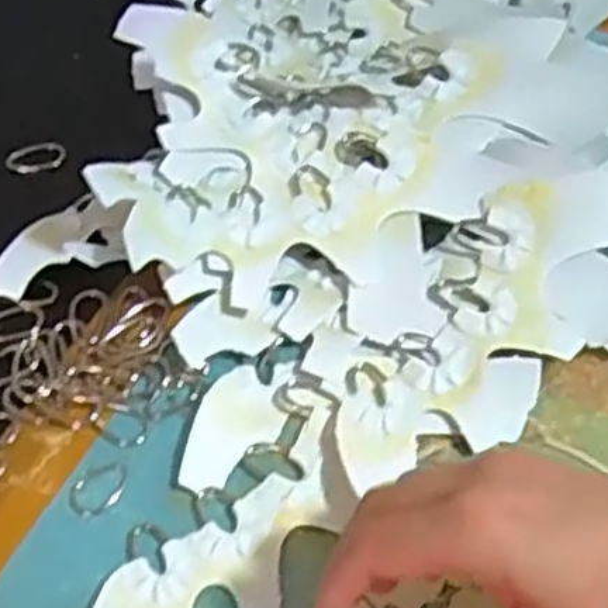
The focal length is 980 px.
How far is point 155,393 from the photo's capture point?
1.564 feet

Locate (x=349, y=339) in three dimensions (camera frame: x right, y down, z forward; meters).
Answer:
(0.023, 0.017, 0.482)

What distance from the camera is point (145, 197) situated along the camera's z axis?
1.602 feet

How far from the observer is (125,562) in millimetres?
423

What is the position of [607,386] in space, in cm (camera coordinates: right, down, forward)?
(14.7, 4.0, 47.4)

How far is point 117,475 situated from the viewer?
1.485 feet

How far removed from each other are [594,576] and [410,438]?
0.533 feet

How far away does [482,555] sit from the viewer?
303 mm

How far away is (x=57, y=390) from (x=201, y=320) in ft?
0.26

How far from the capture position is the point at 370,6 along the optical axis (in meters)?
0.63

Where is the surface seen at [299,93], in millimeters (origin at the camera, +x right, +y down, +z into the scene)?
(-3, -121, 557)

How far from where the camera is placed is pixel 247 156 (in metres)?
0.52

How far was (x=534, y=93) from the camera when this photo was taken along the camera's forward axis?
528 millimetres

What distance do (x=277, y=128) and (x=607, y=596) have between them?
31.8 centimetres

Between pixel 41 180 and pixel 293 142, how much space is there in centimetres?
16.2

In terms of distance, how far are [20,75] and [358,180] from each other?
0.26m

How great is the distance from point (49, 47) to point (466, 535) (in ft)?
1.53

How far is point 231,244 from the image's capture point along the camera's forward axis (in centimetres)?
49.0
